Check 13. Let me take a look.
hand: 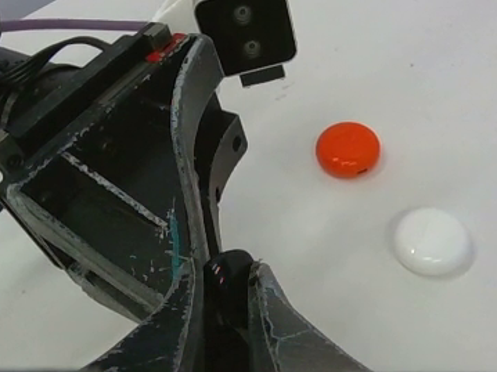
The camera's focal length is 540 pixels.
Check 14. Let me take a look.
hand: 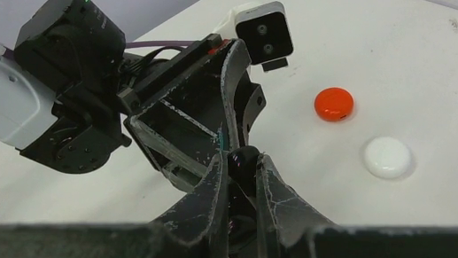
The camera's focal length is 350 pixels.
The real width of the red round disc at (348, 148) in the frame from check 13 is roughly 0.049 meters.
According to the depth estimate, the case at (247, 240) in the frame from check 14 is 0.159 meters from the camera.
